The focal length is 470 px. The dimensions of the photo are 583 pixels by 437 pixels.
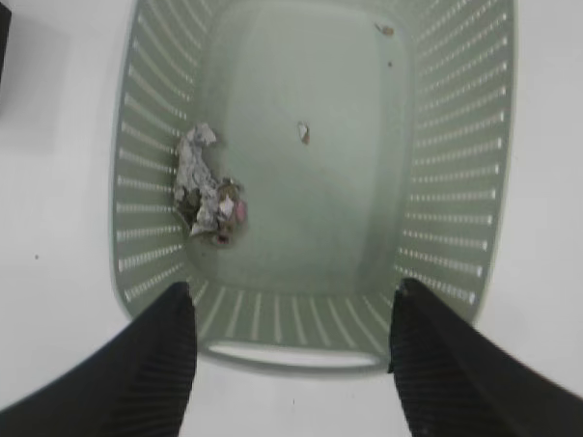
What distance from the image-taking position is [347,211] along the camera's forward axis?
0.277 m

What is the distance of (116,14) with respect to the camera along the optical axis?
0.273 meters

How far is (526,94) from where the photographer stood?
289 millimetres

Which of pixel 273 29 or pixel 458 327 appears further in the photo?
pixel 273 29

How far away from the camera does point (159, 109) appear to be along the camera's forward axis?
226mm

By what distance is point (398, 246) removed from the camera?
0.271 metres

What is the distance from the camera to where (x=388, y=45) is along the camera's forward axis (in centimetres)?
28.0

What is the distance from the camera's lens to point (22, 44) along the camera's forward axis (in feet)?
0.882

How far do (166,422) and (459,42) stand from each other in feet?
0.711

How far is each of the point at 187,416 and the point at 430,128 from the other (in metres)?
0.209

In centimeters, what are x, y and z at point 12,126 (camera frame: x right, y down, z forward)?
(-15.7, -5.2, 26.8)

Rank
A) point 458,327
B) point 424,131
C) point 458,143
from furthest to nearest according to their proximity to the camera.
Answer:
point 424,131 > point 458,143 > point 458,327

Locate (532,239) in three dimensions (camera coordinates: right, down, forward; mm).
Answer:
(145, 13, 287)

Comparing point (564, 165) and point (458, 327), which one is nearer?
point (458, 327)

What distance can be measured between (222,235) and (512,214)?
17.4 cm

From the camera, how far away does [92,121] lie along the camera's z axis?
0.888 feet

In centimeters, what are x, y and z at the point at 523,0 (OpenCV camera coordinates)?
(14.5, -13.6, 28.9)

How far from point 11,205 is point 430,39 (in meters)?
0.251

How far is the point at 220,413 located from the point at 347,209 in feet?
0.444

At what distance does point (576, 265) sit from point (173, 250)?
237 mm

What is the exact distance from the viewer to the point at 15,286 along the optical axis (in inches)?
10.50

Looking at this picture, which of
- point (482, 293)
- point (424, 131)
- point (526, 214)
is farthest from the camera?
point (526, 214)

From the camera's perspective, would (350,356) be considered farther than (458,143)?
No
